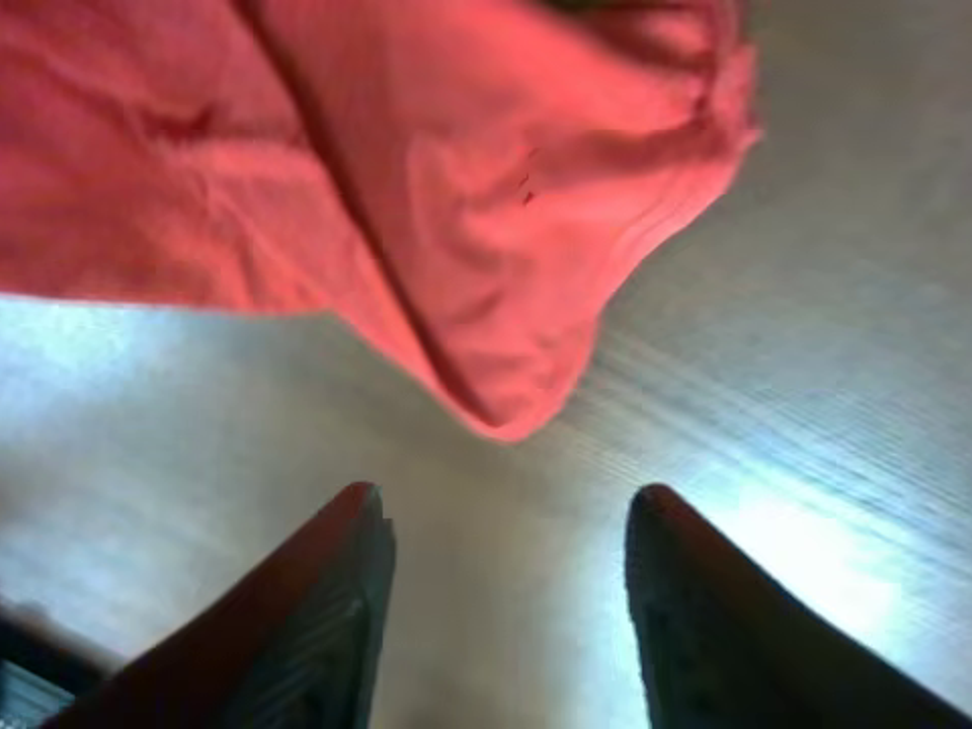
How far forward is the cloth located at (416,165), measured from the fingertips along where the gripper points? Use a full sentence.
Looking down the gripper's axis, the fingertips are behind the cloth by 178 mm.

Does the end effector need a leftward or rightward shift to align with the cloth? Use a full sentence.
In the photo, the cloth is found to the left of the gripper.

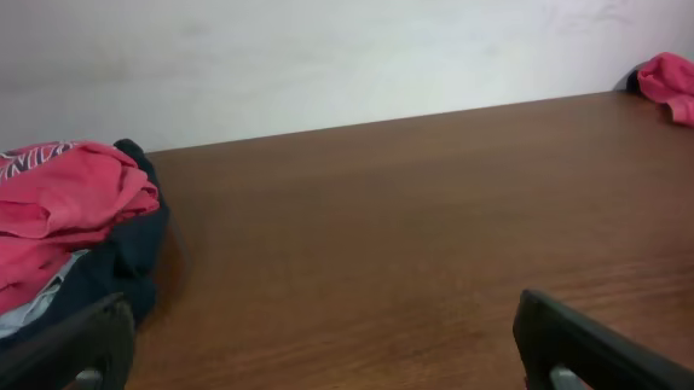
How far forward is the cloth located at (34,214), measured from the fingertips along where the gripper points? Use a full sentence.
Looking down the gripper's axis, the fingertips are behind the cloth located at (34,214) by 167 mm.

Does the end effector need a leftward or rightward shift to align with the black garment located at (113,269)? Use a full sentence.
In the photo, the black garment located at (113,269) is found to the left of the gripper.

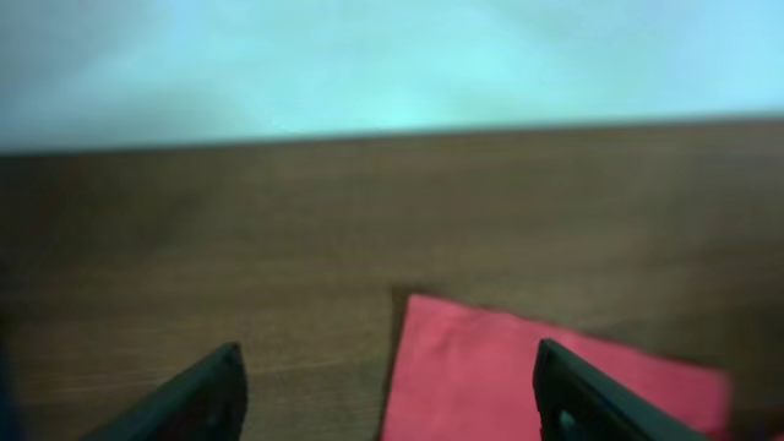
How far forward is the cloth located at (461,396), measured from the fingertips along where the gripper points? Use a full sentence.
Looking down the gripper's axis, the fingertips are behind the cloth by 96 mm.

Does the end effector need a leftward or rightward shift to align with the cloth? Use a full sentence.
In the photo, the cloth is found to the right of the gripper.

